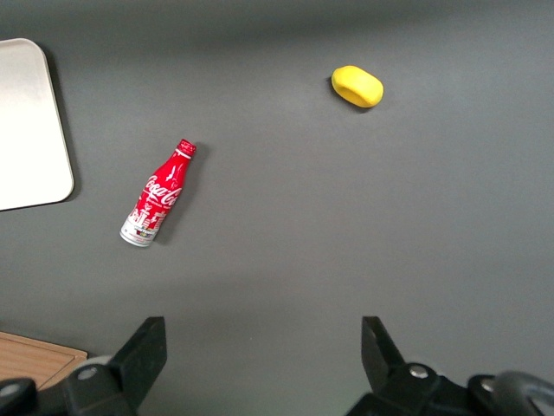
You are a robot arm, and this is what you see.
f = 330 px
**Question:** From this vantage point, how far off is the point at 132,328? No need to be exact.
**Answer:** Around 24 in

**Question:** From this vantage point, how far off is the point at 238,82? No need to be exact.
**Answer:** Around 22 in

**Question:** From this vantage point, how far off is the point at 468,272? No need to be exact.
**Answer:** Around 23 in

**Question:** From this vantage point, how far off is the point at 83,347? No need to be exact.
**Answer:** Around 24 in

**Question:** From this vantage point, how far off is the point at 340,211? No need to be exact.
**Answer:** Around 23 in

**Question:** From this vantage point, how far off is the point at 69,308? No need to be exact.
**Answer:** Around 23 in

